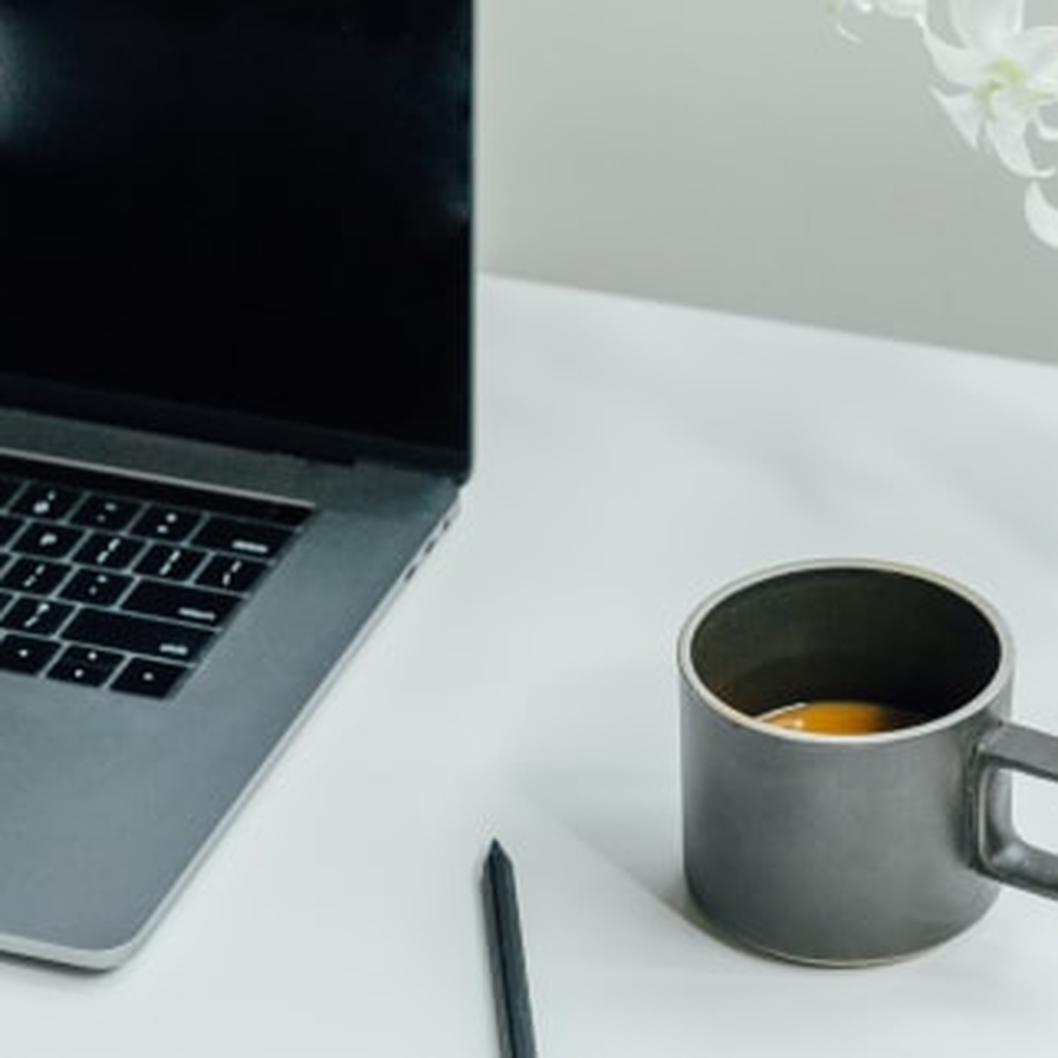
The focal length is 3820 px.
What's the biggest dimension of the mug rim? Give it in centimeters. 8.6 centimeters
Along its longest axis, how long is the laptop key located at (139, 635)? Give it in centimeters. 4.0 centimeters
